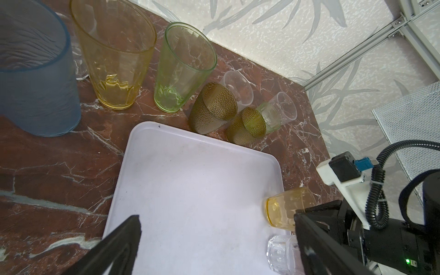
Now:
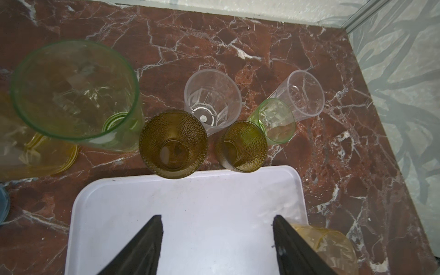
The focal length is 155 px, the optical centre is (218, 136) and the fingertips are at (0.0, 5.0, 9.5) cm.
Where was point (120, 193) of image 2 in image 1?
[160, 138]
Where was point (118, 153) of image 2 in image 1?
[162, 111]
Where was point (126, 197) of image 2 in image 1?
[164, 142]
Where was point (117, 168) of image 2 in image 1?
[159, 120]
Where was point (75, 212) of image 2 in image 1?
[130, 140]
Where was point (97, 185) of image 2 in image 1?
[146, 126]
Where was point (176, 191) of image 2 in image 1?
[199, 150]
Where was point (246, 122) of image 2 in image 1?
[254, 110]
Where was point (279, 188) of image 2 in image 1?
[267, 169]
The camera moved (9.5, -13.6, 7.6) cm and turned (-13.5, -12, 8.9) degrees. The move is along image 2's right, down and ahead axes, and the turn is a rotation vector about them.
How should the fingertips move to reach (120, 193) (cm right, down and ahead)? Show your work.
Same point in image 1: (160, 138)
Lens distortion: small
Corrected for the turn = (160, 138) rotated by (13.5, 12, -8.9) degrees = (192, 108)
Parallax in y = 108 - 193 = -85 px
Pixels from centre = 108 - 136 = -28 px
Depth = (focal length · move down - pixels from centre · move ahead) / parallax = (155 · (-13.6) - (-28) · 7.6) / (-85) = (-2108 - (-212.8)) / (-85) = -1895.2 / (-85) = 22.3 cm
Right of the camera ≈ -14.2 cm
Down from the camera ≈ 7.8 cm
Offset = (right, down, depth) - fingertips = (-14.2, 7.8, 22.3) - (0.0, 5.0, 9.5) = (-14.2, 2.8, 12.8) cm
Between the fingers? no
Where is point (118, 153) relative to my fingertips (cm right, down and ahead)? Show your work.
Same point in image 1: (162, 111)
Lens distortion: small
Corrected for the turn = (162, 111) rotated by (13.5, 12, -8.9) degrees = (188, 81)
Parallax in y = 81 - 153 = -72 px
Pixels from centre = 81 - 136 = -55 px
Depth = (focal length · move down - pixels from centre · move ahead) / parallax = (155 · (-13.6) - (-55) · 7.6) / (-72) = (-2108 - (-418)) / (-72) = -1690 / (-72) = 23.5 cm
Right of the camera ≈ -15.3 cm
Down from the camera ≈ 2.5 cm
Offset = (right, down, depth) - fingertips = (-15.3, 2.5, 23.5) - (0.0, 5.0, 9.5) = (-15.3, -2.5, 14.0) cm
Between the fingers? no
